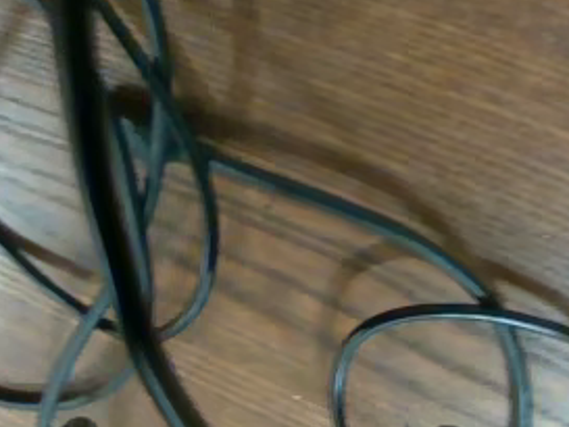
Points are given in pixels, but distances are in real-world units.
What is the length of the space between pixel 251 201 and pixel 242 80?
0.029m

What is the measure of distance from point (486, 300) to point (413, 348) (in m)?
0.022

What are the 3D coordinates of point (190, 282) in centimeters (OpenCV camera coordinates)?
(-2.4, 1.8, 17.6)

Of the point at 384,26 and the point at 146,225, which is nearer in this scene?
the point at 384,26

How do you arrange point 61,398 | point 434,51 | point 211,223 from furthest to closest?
point 61,398 → point 211,223 → point 434,51

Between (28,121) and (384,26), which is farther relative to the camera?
(28,121)

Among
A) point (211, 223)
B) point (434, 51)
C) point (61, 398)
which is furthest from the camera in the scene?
point (61, 398)

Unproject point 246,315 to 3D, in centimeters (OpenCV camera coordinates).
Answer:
(-1.0, 2.6, 17.5)

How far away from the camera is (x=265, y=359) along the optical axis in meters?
0.177

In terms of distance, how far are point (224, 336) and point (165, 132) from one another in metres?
0.055

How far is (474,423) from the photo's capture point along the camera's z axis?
0.168 m

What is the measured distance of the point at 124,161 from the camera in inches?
6.62

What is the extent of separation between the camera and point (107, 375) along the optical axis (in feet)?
0.625

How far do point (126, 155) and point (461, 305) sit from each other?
89mm

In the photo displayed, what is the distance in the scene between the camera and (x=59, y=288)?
186mm

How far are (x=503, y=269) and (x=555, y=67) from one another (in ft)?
0.151

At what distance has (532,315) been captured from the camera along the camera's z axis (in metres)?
0.157

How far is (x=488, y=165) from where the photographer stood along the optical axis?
0.150 meters

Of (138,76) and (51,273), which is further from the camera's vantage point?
(51,273)

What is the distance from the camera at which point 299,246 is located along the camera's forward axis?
0.544 ft

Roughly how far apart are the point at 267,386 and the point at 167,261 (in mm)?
42

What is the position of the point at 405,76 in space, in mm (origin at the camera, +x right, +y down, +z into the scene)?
(26, -30, 149)

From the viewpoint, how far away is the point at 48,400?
0.644 ft
